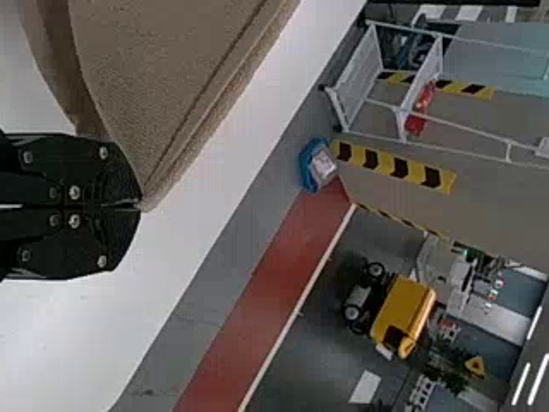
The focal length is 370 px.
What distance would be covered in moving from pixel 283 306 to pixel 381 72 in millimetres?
1813

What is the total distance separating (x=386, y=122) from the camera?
2363 mm

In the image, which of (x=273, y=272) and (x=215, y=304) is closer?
(x=215, y=304)

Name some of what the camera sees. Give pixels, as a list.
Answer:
- towel [153, 76]

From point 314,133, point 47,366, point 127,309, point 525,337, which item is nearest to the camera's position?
point 47,366

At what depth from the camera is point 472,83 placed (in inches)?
90.38

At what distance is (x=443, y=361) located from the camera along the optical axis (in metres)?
12.247

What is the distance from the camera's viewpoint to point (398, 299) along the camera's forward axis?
383.2cm

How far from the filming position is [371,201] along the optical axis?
2.830 metres

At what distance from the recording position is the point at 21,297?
14.45 inches

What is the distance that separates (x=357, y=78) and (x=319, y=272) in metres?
1.568

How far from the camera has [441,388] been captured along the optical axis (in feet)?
40.096

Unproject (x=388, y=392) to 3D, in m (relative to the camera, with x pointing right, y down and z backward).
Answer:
(2.543, 4.170, -8.374)

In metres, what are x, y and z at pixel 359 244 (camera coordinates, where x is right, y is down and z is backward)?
(0.838, 0.384, -3.728)

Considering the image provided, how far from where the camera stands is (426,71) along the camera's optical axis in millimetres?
2092

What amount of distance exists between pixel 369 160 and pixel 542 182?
2.949 feet

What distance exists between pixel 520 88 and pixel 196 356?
7.912 feet

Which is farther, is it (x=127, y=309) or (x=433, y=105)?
(x=433, y=105)
